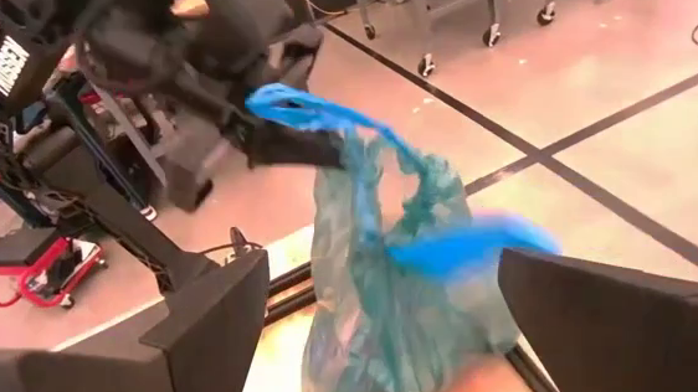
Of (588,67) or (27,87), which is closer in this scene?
(27,87)

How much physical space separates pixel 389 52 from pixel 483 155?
175.4 centimetres

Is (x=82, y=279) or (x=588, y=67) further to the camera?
(x=588, y=67)

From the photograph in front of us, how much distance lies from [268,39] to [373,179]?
4.69 inches

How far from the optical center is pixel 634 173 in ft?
5.622

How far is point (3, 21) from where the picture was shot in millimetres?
270

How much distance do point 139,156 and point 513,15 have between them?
3.112 m

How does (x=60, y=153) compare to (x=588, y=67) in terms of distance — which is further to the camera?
(x=588, y=67)

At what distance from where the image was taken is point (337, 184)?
309 mm

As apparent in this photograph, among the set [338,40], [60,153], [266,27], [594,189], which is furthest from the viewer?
[338,40]

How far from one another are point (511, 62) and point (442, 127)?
2.815ft

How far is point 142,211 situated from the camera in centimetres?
246.0

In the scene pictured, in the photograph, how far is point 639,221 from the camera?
1.527 metres

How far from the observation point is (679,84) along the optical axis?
208.0cm

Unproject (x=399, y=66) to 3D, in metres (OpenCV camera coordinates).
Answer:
(0.403, -1.041, 3.216)

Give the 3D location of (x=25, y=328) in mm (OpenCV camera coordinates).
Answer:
(-1645, 672, 2006)

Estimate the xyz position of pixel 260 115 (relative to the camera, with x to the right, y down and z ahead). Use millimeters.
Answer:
(-60, -54, 271)

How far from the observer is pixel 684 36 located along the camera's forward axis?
7.930ft

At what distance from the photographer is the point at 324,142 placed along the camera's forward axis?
294 mm

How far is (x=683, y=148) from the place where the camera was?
5.720 feet

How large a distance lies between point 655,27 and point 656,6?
36.2 centimetres

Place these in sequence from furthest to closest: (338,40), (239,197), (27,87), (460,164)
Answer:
(338,40), (239,197), (460,164), (27,87)

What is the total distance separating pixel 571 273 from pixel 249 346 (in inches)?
2.80
